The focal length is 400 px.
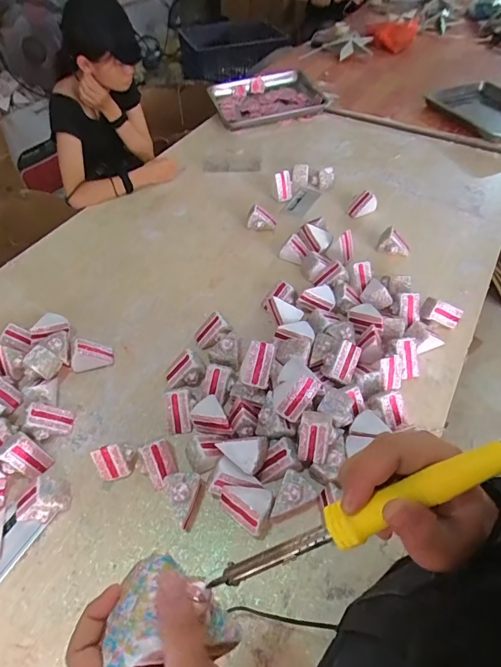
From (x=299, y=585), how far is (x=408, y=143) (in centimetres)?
143.5

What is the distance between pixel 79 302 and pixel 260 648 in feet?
2.723

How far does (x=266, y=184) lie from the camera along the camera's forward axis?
1.369m

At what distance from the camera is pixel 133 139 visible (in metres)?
1.397

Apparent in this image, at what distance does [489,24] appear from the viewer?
169.8 centimetres

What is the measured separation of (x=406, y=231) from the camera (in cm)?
114.1

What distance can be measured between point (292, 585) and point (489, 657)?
20.50 inches

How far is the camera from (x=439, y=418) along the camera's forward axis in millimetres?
845

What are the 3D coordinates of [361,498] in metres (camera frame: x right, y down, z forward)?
(0.065, 0.096, 0.235)

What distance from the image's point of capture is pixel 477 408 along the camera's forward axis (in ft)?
5.170

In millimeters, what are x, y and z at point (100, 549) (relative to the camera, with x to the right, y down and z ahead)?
(-260, 375, 699)

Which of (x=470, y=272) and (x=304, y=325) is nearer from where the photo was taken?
(x=304, y=325)

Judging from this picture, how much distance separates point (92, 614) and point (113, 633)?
0.076 feet

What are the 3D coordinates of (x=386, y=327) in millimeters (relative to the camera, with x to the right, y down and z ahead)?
(317, -15, 939)

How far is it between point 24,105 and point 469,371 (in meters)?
2.580

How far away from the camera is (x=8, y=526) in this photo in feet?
2.345

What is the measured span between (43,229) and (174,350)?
1024 millimetres

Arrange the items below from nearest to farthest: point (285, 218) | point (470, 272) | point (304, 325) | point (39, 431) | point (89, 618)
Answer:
point (89, 618) → point (39, 431) → point (304, 325) → point (470, 272) → point (285, 218)

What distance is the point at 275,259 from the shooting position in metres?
1.157

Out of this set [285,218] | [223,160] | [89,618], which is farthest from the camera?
[223,160]

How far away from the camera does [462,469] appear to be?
0.739ft

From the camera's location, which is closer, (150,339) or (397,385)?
(397,385)

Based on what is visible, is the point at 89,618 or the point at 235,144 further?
the point at 235,144
